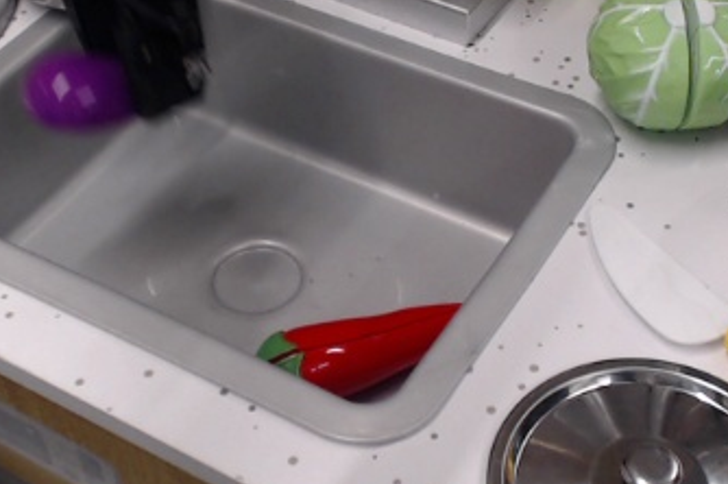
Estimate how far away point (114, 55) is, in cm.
54.0
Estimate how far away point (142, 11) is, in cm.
48.0
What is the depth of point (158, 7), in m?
0.46
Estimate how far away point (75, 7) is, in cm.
51.4
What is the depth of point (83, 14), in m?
0.52
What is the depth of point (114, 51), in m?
0.54
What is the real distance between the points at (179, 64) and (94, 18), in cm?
6.6
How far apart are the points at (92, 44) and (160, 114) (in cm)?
4.7
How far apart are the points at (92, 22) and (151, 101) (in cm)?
4.7
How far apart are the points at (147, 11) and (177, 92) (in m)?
0.04
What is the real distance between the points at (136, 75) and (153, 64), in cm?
1.1
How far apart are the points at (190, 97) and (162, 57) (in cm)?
3.6
